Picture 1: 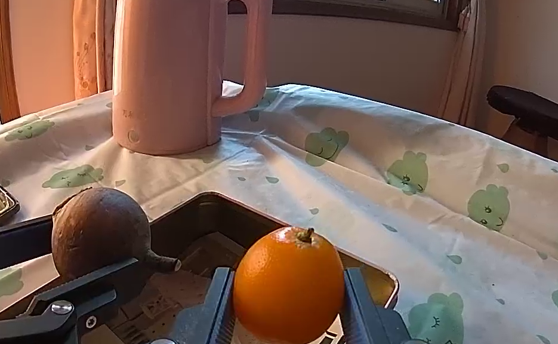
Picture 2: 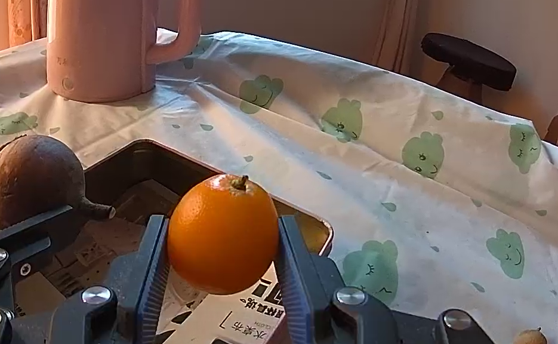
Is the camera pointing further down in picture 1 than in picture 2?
no
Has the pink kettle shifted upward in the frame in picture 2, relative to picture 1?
yes
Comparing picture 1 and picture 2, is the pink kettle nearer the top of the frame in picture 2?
yes
